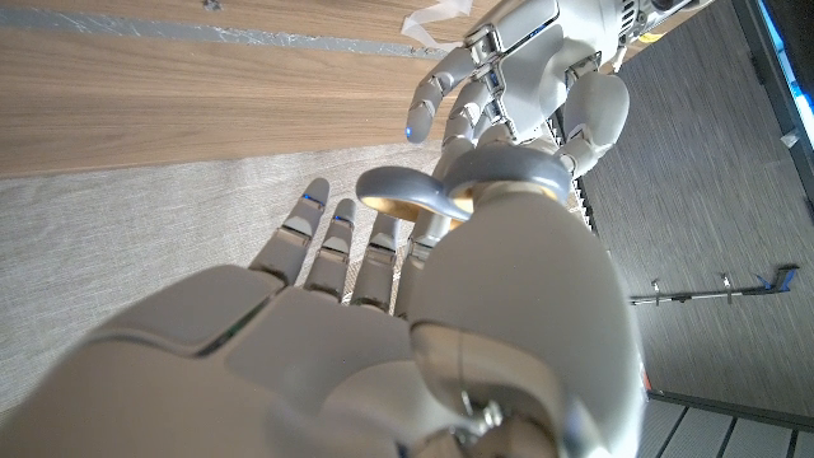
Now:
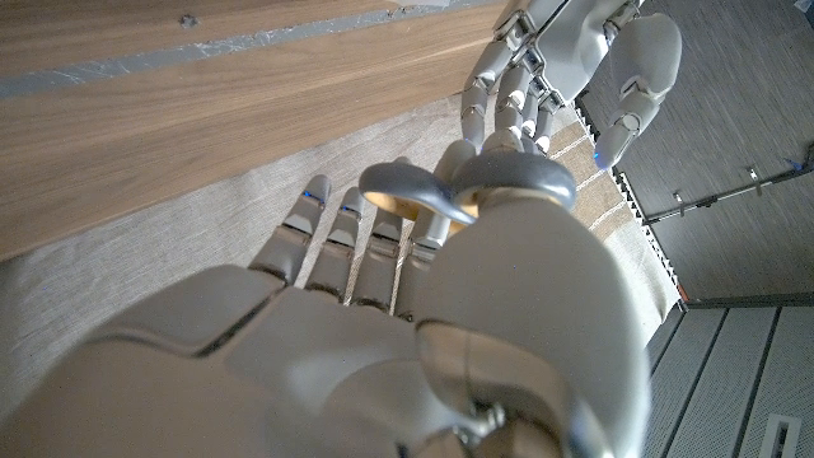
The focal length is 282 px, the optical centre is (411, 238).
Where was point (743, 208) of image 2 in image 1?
[713, 311]
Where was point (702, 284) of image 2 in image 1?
[666, 377]
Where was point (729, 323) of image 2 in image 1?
[687, 422]
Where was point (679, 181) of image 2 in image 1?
[659, 271]
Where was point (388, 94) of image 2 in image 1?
[398, 121]
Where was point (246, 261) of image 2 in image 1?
[216, 247]
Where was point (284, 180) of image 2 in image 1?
[277, 175]
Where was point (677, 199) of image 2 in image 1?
[654, 287]
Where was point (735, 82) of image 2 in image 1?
[720, 193]
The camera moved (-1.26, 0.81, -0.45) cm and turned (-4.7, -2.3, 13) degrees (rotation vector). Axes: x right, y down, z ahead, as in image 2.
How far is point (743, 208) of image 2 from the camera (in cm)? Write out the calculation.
Match in image 1: (713, 311)
Lens distortion: small
With the camera's turn undone = (713, 311) rotated by (4.7, 2.3, -13) degrees = (742, 217)
Disparity in y = 217 − 208 = 9 px, too small to triangulate
Estimated depth ≈ 146.7 cm
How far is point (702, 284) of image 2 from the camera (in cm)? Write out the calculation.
Match in image 1: (666, 377)
Lens distortion: small, but non-square pixels can throw off triangulation
Estimated depth ≈ 172.2 cm
